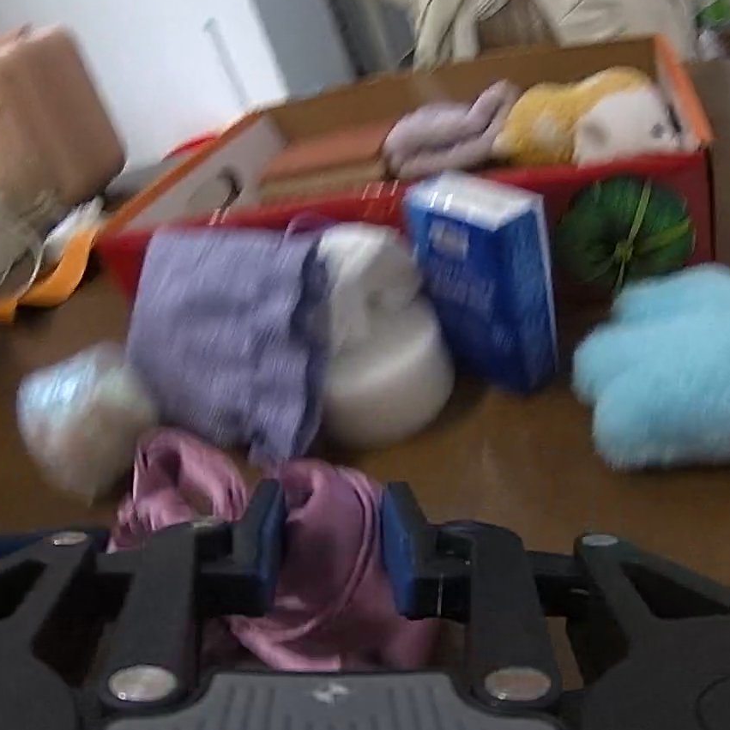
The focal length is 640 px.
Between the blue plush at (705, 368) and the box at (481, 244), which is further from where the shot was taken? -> The box is further away.
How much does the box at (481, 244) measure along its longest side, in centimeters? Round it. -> My estimate is 8 cm.
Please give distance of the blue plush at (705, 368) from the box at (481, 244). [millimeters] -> Looks like 82 mm.
